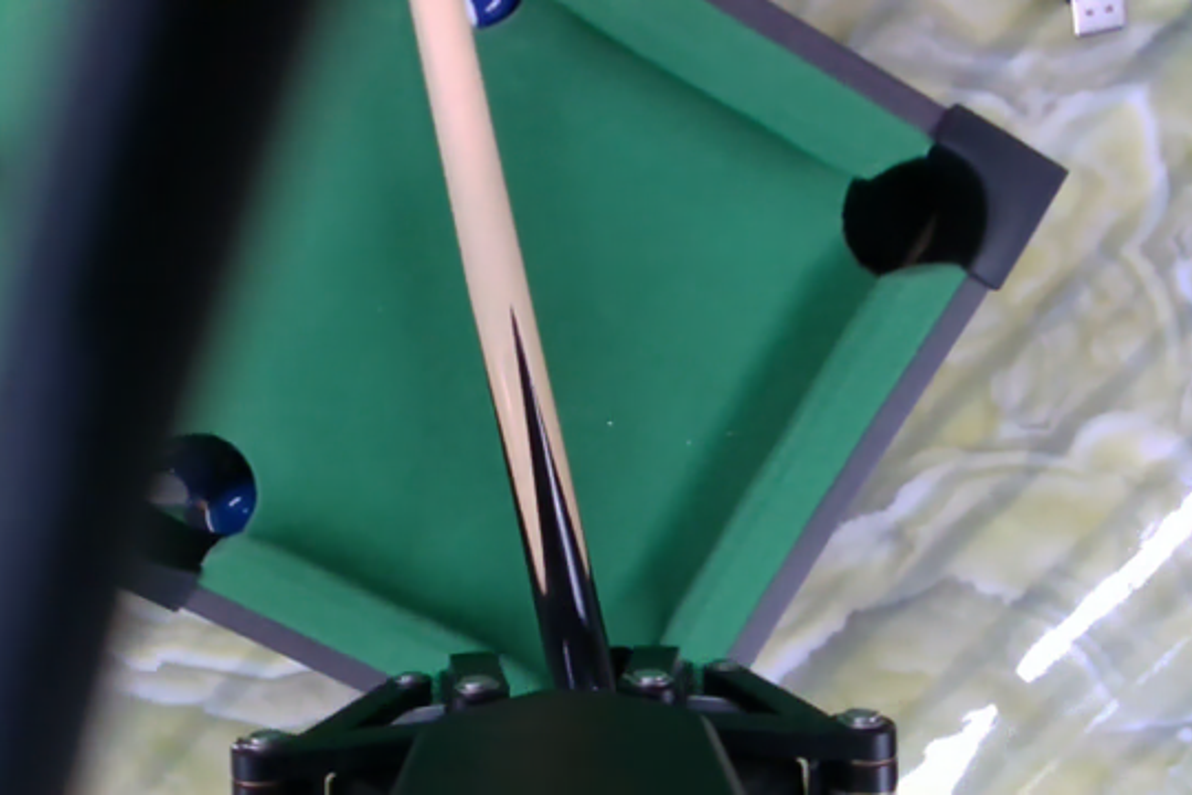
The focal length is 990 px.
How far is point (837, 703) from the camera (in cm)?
39.3
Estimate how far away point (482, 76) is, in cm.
29.0
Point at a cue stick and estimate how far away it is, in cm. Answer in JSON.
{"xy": [526, 411], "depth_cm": 27.5}
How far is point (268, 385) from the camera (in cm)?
30.2
